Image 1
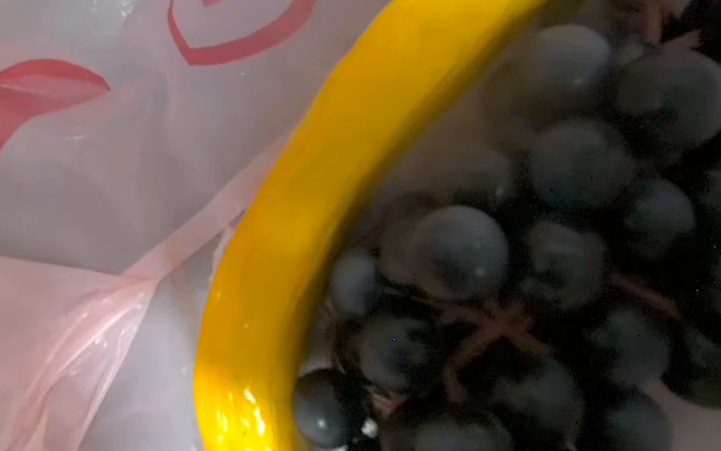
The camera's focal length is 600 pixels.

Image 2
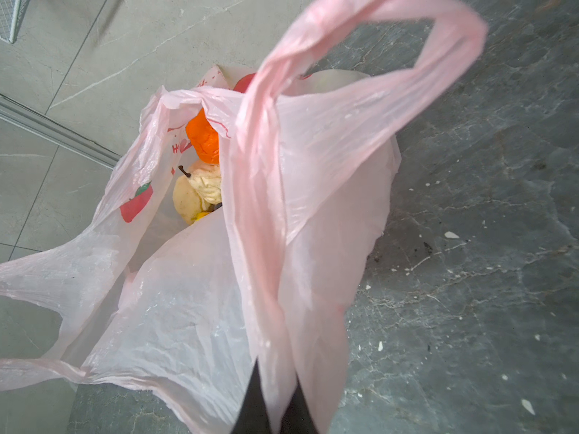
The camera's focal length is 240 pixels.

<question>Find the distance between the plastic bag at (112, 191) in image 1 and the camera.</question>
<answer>About 192 mm</answer>
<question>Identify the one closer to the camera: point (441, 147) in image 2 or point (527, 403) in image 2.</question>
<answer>Point (527, 403) in image 2</answer>
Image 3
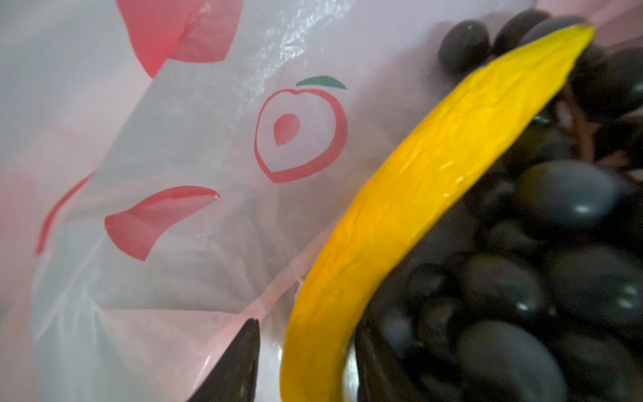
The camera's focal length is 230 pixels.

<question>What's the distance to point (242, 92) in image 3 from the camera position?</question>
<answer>About 134 mm</answer>
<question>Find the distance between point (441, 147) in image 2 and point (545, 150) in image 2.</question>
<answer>About 65 mm</answer>
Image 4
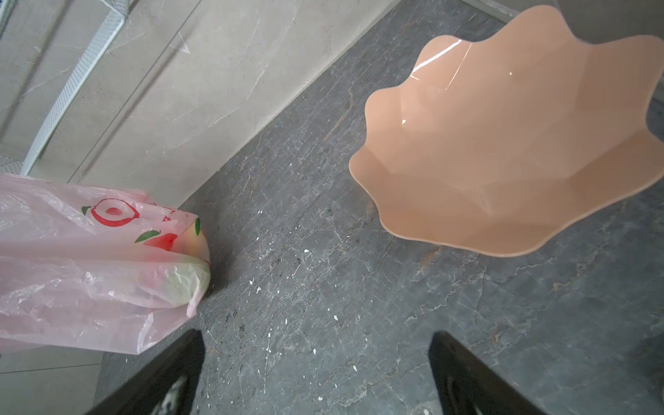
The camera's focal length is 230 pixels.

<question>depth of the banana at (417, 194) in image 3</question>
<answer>About 67 mm</answer>
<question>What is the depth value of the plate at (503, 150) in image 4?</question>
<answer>About 260 mm</answer>
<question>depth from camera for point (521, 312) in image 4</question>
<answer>About 214 mm</answer>
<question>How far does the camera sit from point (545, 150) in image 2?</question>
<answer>About 189 mm</answer>
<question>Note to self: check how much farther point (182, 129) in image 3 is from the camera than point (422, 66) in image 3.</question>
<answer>About 36 mm</answer>
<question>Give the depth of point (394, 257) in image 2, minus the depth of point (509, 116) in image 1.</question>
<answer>79 mm</answer>
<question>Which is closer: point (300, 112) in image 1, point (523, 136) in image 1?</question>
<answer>Point (523, 136) in image 1</answer>
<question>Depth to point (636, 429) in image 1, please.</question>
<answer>About 140 mm</answer>
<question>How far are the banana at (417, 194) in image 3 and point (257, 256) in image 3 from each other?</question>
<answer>About 92 mm</answer>
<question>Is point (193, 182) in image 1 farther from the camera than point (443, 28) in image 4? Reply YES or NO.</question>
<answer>NO</answer>
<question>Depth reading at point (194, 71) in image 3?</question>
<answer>About 144 mm</answer>
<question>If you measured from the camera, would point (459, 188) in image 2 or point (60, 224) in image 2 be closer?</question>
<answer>Point (459, 188) in image 2</answer>
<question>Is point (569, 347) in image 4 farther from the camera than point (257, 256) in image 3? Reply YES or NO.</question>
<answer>YES</answer>
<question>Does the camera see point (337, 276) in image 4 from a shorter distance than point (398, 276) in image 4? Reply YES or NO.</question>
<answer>NO</answer>
